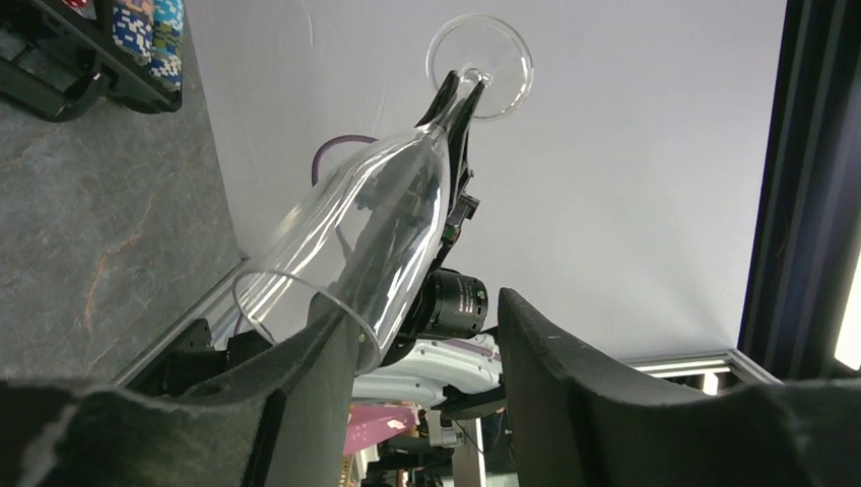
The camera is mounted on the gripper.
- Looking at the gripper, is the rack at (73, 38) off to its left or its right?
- left
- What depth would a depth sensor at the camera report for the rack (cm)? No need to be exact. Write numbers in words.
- thirty-four centimetres
